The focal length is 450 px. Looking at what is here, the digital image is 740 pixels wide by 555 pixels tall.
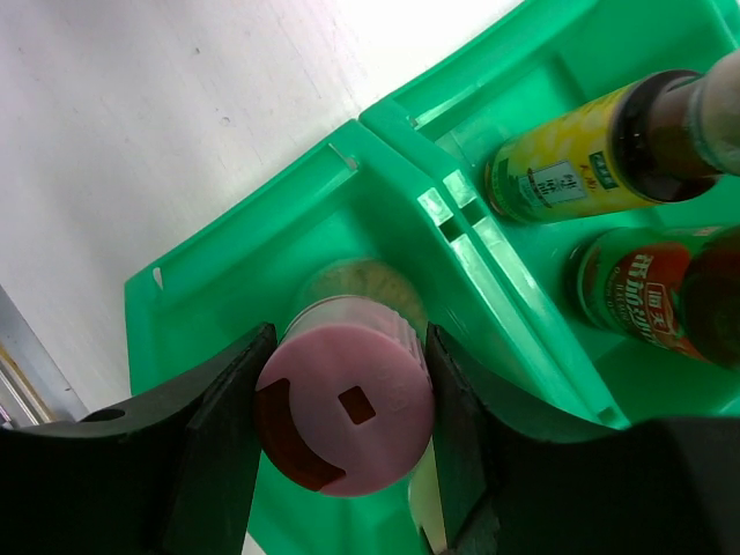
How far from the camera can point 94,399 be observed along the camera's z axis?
221mm

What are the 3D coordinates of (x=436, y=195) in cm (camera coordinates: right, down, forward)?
(2.2, -2.9, 14.8)

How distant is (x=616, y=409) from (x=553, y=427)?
4.48 inches

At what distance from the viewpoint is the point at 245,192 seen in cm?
21.7

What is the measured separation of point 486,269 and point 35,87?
0.710ft

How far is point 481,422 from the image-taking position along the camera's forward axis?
0.252 ft

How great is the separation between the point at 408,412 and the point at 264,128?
160 millimetres

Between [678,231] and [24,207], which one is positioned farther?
[24,207]

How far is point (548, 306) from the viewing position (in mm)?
156

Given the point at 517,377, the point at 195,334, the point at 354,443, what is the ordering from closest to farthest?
the point at 354,443 → the point at 517,377 → the point at 195,334

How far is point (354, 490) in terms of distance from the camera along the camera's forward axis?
112mm

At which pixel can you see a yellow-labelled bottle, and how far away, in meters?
[555, 179], 0.161 meters

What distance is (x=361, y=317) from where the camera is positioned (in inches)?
4.41

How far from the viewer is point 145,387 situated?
0.154 meters

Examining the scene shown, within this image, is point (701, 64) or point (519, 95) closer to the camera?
point (701, 64)

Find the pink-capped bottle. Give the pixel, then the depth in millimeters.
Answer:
(345, 411), 108 millimeters

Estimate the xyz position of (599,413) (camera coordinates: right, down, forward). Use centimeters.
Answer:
(8.2, 4.6, 16.0)

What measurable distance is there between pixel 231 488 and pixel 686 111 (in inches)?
5.43

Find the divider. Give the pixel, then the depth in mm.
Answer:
[501, 278], 152 mm

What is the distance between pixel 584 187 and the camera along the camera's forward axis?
0.486 feet

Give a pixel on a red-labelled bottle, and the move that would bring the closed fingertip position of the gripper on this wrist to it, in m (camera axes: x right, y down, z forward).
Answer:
[643,295], offset (0.112, -0.012, 0.024)
